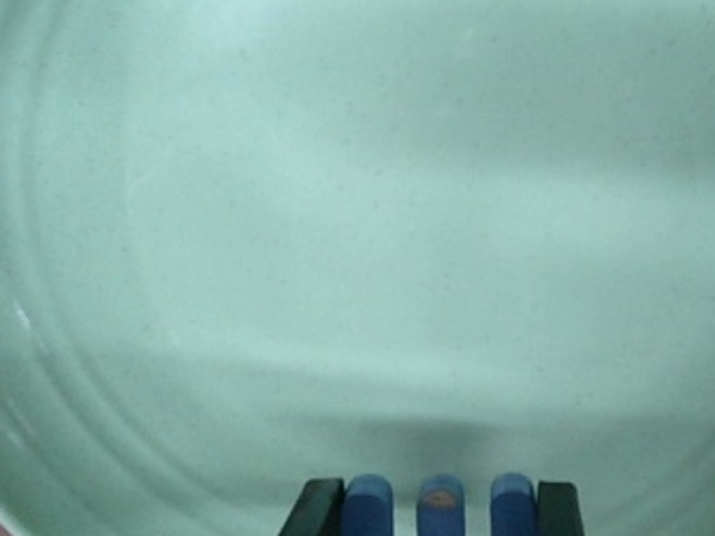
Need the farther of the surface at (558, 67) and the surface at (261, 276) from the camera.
surface at (261, 276)

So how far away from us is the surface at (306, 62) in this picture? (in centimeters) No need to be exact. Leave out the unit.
16

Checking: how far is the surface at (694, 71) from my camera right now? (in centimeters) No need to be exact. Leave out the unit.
14

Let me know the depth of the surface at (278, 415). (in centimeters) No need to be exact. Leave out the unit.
19

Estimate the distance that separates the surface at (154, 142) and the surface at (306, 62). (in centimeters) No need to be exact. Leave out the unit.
3

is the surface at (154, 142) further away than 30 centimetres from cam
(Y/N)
N

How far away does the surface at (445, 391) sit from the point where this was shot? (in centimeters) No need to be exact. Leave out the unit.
18

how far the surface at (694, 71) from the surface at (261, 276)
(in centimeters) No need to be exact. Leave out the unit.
10

